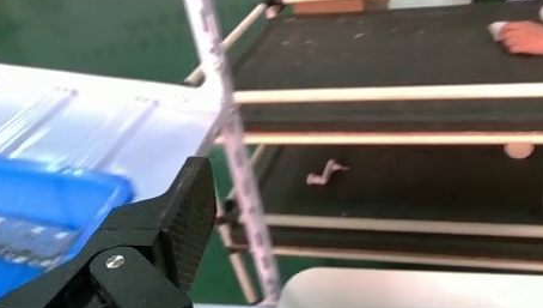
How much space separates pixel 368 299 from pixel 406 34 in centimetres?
89.1

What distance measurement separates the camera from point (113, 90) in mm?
777

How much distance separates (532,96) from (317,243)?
0.66 m

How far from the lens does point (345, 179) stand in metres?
1.49

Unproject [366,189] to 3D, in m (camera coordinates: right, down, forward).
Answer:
(0.267, 0.100, 1.433)

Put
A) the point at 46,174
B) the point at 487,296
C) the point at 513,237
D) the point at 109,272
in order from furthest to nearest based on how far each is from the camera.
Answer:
1. the point at 513,237
2. the point at 487,296
3. the point at 46,174
4. the point at 109,272

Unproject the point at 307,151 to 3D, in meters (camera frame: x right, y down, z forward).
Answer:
(0.118, -0.007, 1.634)

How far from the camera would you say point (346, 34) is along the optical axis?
1488mm

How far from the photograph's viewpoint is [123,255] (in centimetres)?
11.4

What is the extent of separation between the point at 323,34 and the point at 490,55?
50.2cm

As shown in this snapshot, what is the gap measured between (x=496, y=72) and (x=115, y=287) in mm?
1198

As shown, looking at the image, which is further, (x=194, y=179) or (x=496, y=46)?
(x=496, y=46)

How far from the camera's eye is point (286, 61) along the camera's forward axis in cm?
139.6

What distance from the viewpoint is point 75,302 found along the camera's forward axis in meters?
0.11

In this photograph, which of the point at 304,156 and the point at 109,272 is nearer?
the point at 109,272

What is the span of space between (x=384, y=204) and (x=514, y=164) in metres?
0.40

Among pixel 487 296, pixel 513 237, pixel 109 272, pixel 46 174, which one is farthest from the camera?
pixel 513 237

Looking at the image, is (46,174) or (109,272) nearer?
(109,272)

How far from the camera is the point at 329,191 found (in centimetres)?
146.5

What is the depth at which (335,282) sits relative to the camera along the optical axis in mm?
755

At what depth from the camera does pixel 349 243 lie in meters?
1.34

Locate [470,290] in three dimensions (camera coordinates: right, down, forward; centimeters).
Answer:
(28.0, 19.3, 70.2)

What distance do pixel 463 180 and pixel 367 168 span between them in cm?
27.8
